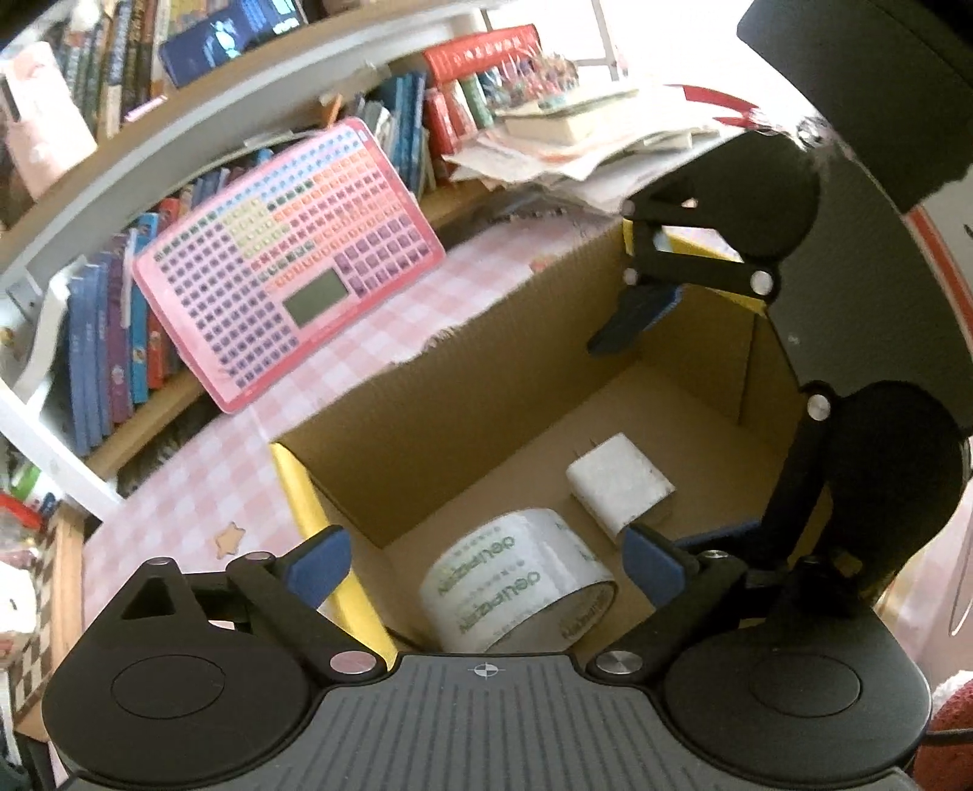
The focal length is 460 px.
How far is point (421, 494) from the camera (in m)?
0.276
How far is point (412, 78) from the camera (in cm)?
48.3
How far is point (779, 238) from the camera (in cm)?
10.0
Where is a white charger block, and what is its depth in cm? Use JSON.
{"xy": [620, 490], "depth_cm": 23.7}
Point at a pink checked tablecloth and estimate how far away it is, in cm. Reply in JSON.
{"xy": [201, 487], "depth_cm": 38.6}
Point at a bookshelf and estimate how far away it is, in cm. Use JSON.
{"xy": [104, 365], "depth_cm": 40.8}
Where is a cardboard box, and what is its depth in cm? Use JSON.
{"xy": [461, 425], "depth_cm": 26.3}
